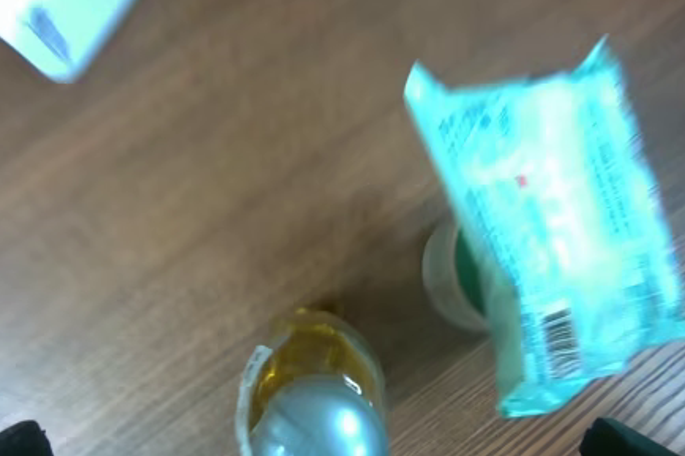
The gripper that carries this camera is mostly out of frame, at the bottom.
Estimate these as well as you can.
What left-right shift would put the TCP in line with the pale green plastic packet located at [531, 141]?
Maybe 7.4 centimeters to the right.
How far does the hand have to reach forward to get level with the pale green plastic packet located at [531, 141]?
Approx. 10.7 centimeters.
